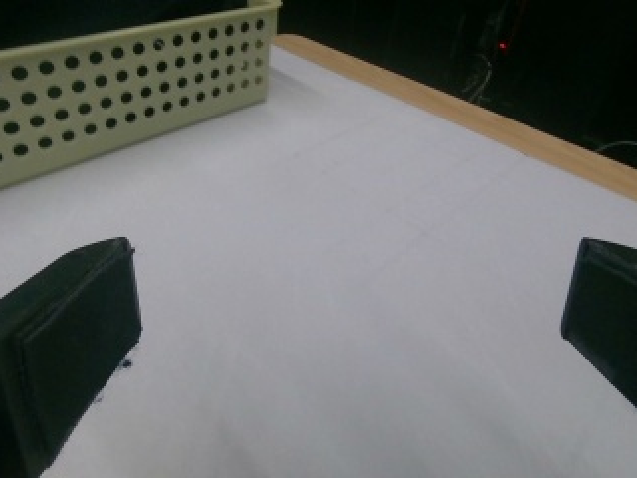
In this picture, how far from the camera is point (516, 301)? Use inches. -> 9 in
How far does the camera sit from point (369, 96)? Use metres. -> 0.42 m
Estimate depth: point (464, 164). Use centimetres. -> 34 cm
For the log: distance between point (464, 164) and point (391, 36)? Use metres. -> 1.17 m
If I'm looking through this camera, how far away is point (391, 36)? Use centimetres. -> 135 cm
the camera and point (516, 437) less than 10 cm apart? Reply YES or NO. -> NO
